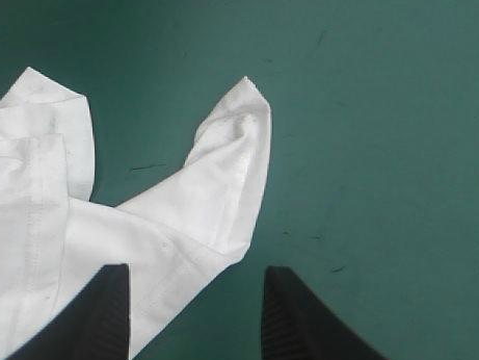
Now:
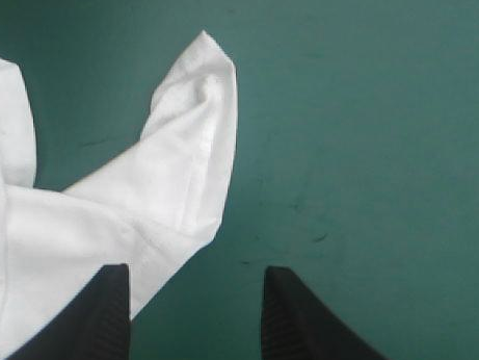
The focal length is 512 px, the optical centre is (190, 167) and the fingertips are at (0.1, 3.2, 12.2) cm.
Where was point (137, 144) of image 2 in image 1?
[181, 170]
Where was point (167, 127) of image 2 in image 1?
[208, 157]
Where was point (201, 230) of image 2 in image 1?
[232, 250]
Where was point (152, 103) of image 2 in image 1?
[196, 136]
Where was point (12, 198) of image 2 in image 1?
[73, 208]
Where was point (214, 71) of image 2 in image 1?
[252, 111]
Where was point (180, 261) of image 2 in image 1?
[211, 275]
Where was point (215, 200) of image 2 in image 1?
[245, 225]
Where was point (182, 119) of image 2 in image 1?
[221, 151]
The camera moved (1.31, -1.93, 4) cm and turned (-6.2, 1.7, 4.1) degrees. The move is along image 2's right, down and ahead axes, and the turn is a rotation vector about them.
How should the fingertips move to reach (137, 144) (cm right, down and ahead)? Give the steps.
In image 1: (181, 170)
Lens distortion: small
Corrected for the turn = (181, 170) rotated by (6.2, -1.7, -4.1) degrees = (164, 116)
Parallax in y = 116 - 144 = -28 px
Pixels from centre = 116 - 167 = -51 px
Depth = (focal length * move down - pixels from centre * move ahead) / parallax = (512 * (-1.93) - (-51) * 4) / (-28) = (-988.16 - (-204)) / (-28) = -784.16 / (-28) = 28.0 cm
Right of the camera = (x - centre x) * depth / focal length = (137 - 190) * 28.0 / 512 = -2.9 cm
Down from the camera = (y - centre y) * depth / focal length = (144 - 167) * 28.0 / 512 = -1.3 cm
Offset = (right, down, depth) - fingertips = (-2.9, -1.3, 28.0) - (0.1, 3.2, 12.2) = (-3.0, -4.5, 15.8) cm
Between the fingers? no
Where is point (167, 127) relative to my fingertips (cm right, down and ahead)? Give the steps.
In image 1: (208, 157)
Lens distortion: small
Corrected for the turn = (208, 157) rotated by (6.2, -1.7, -4.1) degrees = (190, 101)
Parallax in y = 101 - 127 = -26 px
Pixels from centre = 101 - 167 = -66 px
Depth = (focal length * move down - pixels from centre * move ahead) / parallax = (512 * (-1.93) - (-66) * 4) / (-26) = (-988.16 - (-264)) / (-26) = -724.16 / (-26) = 27.9 cm
Right of the camera = (x - centre x) * depth / focal length = (167 - 190) * 27.9 / 512 = -1.3 cm
Down from the camera = (y - centre y) * depth / focal length = (127 - 167) * 27.9 / 512 = -2.2 cm
Offset = (right, down, depth) - fingertips = (-1.3, -2.2, 27.9) - (0.1, 3.2, 12.2) = (-1.4, -5.4, 15.7) cm
Between the fingers? no
